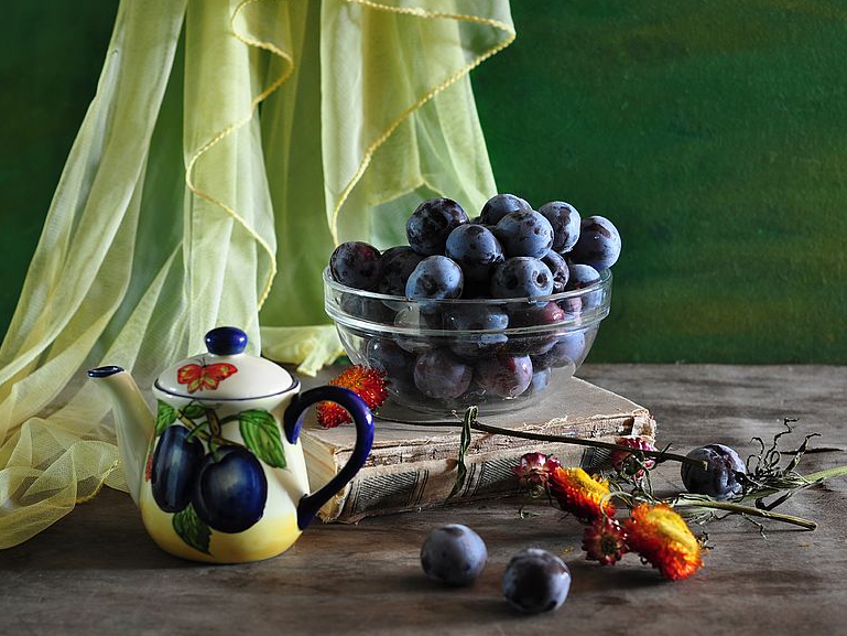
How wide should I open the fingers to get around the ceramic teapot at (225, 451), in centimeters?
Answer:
roughly 13.9 centimeters
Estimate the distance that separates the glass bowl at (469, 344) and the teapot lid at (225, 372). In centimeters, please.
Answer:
roughly 15.0 centimeters
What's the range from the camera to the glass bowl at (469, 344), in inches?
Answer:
roughly 36.0 inches
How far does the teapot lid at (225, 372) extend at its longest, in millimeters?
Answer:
roughly 66 millimeters
